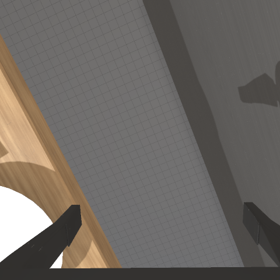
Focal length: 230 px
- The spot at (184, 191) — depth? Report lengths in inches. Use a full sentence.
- The distance between the lens and the spot at (184, 191) is 42.0 inches.
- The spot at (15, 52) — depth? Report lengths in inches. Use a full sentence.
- The distance between the lens and the spot at (15, 52) is 38.4 inches.
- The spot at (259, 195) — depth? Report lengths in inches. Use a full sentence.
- The distance between the lens and the spot at (259, 195) is 12.1 inches.
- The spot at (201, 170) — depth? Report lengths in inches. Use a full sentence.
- The distance between the lens and the spot at (201, 170) is 40.9 inches.
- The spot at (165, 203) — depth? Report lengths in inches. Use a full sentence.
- The distance between the lens and the spot at (165, 203) is 42.8 inches.
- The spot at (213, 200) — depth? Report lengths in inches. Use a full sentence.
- The distance between the lens and the spot at (213, 200) is 42.0 inches.
